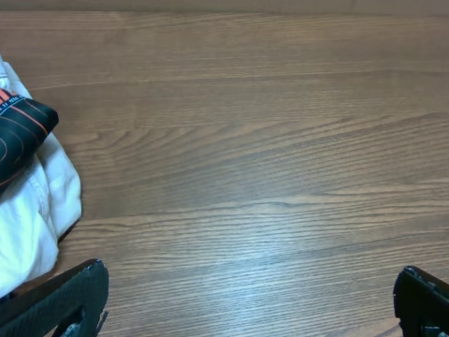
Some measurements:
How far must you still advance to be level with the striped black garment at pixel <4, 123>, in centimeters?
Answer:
roughly 19.7 centimeters
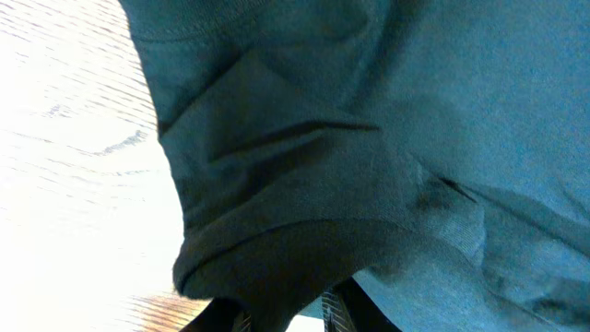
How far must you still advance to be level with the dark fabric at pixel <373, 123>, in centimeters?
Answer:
roughly 5.7 centimeters
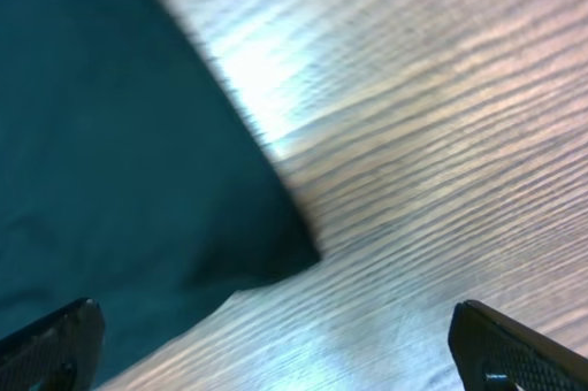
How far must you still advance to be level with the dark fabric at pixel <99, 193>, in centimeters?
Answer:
roughly 11.9 centimeters
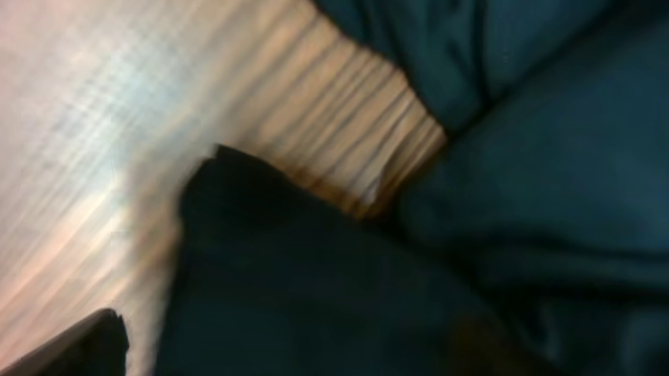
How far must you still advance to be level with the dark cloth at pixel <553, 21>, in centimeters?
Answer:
roughly 9.9 centimeters
